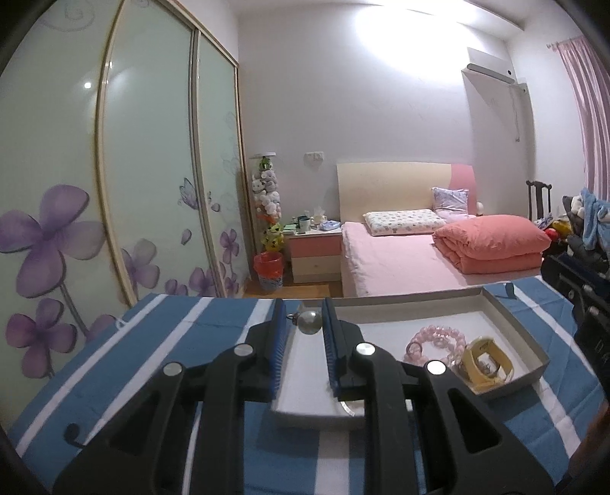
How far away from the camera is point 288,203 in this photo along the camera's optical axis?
223.0 cm

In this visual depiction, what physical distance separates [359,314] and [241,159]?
210.7 centimetres

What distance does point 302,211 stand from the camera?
2242mm

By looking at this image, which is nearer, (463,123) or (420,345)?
(420,345)

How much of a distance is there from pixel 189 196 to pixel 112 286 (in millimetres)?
791

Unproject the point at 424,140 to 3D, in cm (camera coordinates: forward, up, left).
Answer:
(190.8, 105.9, -117.1)

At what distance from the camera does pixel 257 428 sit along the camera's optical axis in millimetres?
181

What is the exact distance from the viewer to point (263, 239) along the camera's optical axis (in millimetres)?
2153

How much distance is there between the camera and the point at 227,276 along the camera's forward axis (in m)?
1.72

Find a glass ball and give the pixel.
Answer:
(312, 323)

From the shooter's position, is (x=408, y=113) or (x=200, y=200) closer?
(x=200, y=200)

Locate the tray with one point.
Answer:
[511,316]

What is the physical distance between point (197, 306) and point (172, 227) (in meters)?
0.88

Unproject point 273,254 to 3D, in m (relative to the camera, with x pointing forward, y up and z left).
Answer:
(2.083, -0.057, 0.278)

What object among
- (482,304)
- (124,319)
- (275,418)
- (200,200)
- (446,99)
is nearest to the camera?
(275,418)

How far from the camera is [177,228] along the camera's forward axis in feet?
3.79

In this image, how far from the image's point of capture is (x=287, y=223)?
2.28 m

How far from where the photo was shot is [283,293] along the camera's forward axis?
76.46 inches

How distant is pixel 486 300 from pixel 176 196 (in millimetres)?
1387
